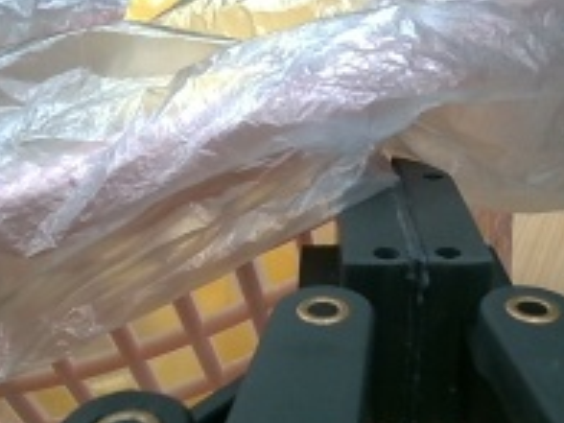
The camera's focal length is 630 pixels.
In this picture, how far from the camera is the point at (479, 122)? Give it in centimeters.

14.7 cm

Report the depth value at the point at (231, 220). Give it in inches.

4.6 in

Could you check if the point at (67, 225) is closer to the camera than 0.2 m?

Yes

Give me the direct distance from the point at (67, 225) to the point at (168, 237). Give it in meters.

0.019 m

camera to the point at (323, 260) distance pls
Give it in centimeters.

10.5 cm

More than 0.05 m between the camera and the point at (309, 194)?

Yes

